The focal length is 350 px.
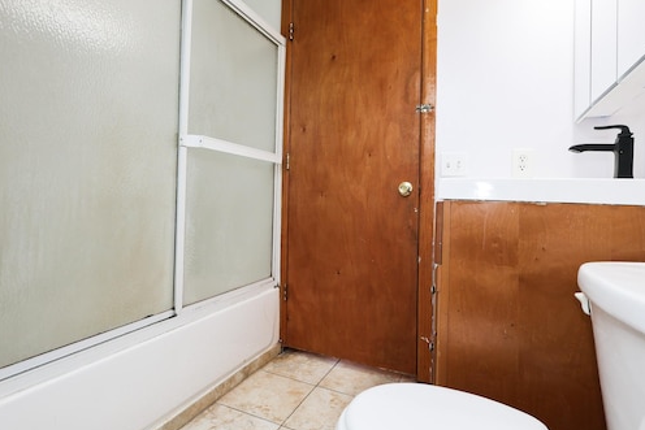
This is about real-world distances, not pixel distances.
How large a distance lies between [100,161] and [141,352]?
0.57 meters

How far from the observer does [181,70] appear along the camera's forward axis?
1181 mm

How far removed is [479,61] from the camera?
148 centimetres

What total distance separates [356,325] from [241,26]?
147 cm

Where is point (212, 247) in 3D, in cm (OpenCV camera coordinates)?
(-45, 13, 141)

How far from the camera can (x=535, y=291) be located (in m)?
1.02

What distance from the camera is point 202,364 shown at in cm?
130

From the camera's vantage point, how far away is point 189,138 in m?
1.18

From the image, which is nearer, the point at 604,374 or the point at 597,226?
the point at 604,374

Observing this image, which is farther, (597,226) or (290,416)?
(290,416)

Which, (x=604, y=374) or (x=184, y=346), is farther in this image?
(x=184, y=346)

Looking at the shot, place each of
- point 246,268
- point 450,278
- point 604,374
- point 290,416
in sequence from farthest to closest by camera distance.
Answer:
point 246,268 → point 290,416 → point 450,278 → point 604,374

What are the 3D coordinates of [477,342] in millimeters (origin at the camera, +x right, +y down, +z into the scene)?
(447, 367, 1085)

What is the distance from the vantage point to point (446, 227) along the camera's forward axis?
110 centimetres

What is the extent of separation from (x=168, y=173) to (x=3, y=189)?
1.55ft

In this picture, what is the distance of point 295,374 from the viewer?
65.3 inches

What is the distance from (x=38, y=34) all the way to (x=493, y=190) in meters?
1.24

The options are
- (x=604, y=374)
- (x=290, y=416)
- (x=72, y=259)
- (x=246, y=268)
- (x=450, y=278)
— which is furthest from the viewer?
(x=246, y=268)

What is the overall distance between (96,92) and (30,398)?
756 mm

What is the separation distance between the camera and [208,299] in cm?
138

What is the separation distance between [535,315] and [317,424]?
81cm

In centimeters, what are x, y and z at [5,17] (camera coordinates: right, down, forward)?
(-69, -43, 70)

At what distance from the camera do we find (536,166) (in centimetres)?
141
